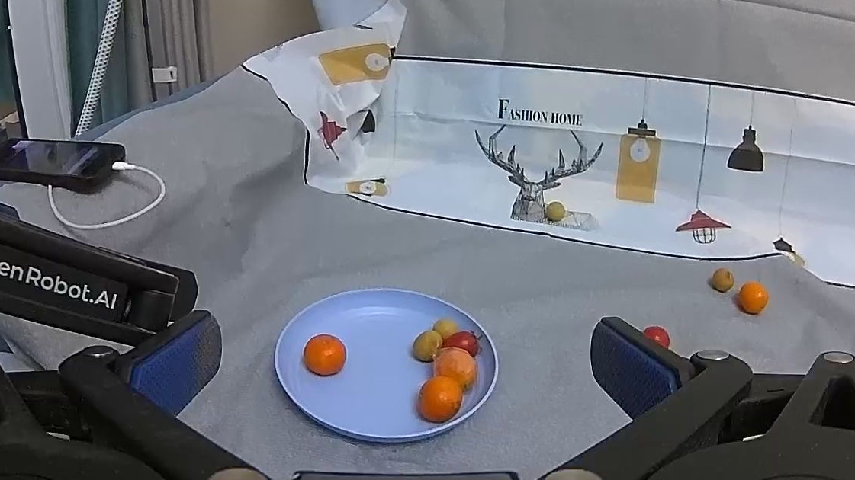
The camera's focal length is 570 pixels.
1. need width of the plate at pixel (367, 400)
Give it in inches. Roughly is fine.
8 in.
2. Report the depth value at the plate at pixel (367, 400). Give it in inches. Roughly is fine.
18 in.
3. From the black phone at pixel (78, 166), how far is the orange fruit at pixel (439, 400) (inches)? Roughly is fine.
15 in.
